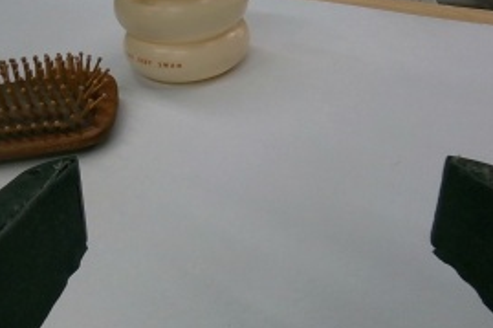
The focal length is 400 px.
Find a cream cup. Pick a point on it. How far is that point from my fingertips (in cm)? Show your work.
Where the fingertips would meet: at (254, 171), depth ~ 11.2 cm
Cream cup: at (180, 2), depth ~ 26.9 cm
Forward = object depth - fingertip depth = 26.9 - 11.2 = 15.7 cm
Right of the fingertips ~ -3.7 cm
Down from the fingertips ~ -10.5 cm
Distance = sqrt(forward**2 + right**2 + down**2) = sqrt(15.7**2 + (-3.7)**2 + (-10.5)**2) = 19.2 cm
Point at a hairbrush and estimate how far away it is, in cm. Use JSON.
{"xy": [8, 109], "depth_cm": 24.8}
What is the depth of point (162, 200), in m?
0.213
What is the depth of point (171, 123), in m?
0.269
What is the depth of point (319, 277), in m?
0.170
